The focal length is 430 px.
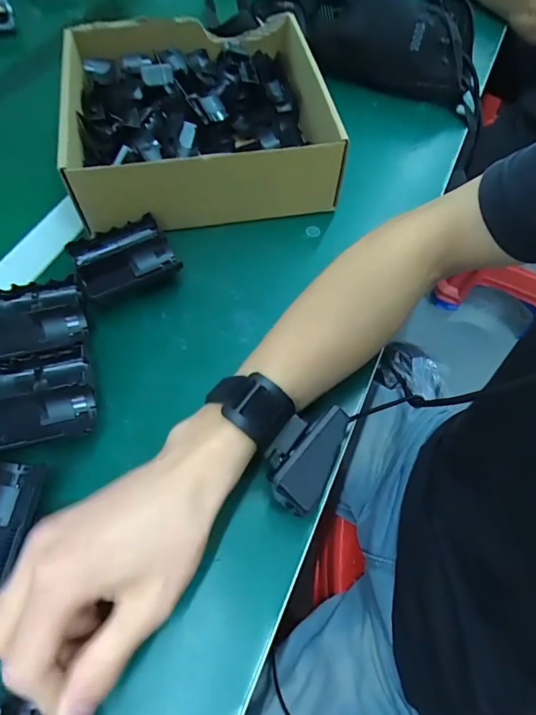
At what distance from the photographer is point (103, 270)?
0.354m

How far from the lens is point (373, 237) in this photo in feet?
1.013

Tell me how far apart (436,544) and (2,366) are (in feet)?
1.235

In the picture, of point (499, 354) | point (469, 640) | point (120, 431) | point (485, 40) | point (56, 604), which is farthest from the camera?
point (499, 354)

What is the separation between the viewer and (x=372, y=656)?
0.408 meters

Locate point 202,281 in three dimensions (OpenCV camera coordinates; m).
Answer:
(-0.056, -0.065, 0.365)

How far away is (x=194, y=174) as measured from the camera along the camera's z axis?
35.7cm

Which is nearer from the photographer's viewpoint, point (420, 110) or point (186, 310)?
point (186, 310)

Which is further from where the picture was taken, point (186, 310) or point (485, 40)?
point (485, 40)

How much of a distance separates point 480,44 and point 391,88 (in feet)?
0.523

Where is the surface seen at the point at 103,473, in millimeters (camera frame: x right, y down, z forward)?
(-117, 82, 301)

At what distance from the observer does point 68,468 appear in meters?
0.295

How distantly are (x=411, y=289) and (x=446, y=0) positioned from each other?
1.245 feet

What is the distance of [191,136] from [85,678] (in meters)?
0.432

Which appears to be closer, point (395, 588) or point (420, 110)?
point (395, 588)

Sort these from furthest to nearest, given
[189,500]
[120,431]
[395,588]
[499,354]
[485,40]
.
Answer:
[499,354] > [485,40] > [395,588] > [120,431] > [189,500]

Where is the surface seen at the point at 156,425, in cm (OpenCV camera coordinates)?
(-8.2, 5.0, 31.3)

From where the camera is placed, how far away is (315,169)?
406 millimetres

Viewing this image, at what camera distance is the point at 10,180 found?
0.801 metres

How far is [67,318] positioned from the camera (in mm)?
326

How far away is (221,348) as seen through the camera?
34.3cm

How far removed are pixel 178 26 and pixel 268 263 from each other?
27.7 cm

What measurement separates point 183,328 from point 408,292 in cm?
17.5
